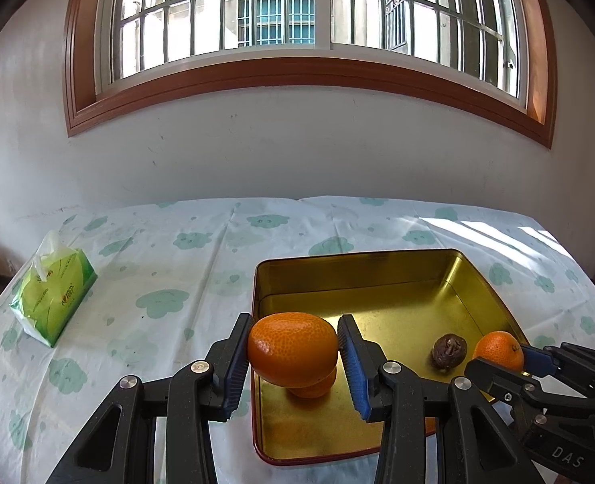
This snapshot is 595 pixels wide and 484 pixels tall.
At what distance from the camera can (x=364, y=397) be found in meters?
0.069

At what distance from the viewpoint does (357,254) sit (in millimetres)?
243

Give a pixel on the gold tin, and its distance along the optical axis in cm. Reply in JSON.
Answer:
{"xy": [358, 255], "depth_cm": 24.4}

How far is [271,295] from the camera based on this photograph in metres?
0.257

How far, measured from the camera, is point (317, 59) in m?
0.418

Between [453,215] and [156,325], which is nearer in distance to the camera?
[156,325]

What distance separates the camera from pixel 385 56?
0.477m

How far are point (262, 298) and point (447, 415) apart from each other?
0.209m

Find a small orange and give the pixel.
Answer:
[314, 389]

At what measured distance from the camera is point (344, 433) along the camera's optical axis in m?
0.140

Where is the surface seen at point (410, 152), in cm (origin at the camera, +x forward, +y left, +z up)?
(52.8, -27.3, 21.9)

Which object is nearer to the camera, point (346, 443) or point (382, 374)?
point (382, 374)

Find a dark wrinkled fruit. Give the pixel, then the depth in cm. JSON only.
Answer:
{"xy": [448, 351], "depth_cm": 17.4}

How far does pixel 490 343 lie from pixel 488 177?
0.655 metres

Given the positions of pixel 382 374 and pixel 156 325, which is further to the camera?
pixel 156 325

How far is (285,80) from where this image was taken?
17.57 inches

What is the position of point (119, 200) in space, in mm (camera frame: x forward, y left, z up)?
(600, 536, 135)

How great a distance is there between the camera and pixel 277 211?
420 mm

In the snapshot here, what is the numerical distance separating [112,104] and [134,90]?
8.5cm

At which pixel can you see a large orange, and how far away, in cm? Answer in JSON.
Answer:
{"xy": [290, 355], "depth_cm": 9.3}

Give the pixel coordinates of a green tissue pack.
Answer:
(53, 293)

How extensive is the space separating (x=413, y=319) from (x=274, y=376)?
0.635 ft
